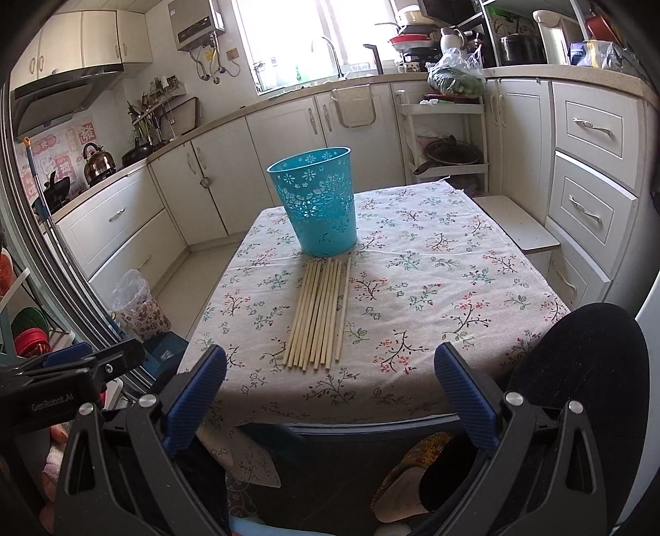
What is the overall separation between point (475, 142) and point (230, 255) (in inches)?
58.83

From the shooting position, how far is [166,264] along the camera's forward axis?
138.1cm

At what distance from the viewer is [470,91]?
675 mm

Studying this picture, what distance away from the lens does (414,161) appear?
107.0cm

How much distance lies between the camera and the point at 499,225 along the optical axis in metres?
0.671

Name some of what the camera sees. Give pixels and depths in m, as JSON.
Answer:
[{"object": "floral cloth", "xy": [432, 268], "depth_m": 0.338}, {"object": "upright turquoise perforated bin", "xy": [316, 202], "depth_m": 0.357}, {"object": "low white stool", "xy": [516, 231], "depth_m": 0.631}, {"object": "slim rolling shelf", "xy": [445, 136], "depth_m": 1.018}]

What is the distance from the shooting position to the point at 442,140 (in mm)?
988

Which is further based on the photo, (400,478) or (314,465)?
(314,465)

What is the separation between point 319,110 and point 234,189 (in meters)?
0.650

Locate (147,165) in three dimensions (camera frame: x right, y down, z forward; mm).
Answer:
(-1159, -707, 1192)

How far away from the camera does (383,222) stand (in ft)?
1.558

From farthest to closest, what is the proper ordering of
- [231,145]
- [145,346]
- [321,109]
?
[231,145] > [321,109] > [145,346]

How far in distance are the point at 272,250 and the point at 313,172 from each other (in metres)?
0.200

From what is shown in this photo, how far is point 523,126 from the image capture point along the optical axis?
559 millimetres

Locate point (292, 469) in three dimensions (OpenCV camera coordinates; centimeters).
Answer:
(-9.5, 48.5, 50.2)

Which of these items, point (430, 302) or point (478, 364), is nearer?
point (478, 364)

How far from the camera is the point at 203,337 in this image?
0.321 metres

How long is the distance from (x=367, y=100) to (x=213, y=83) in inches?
50.36
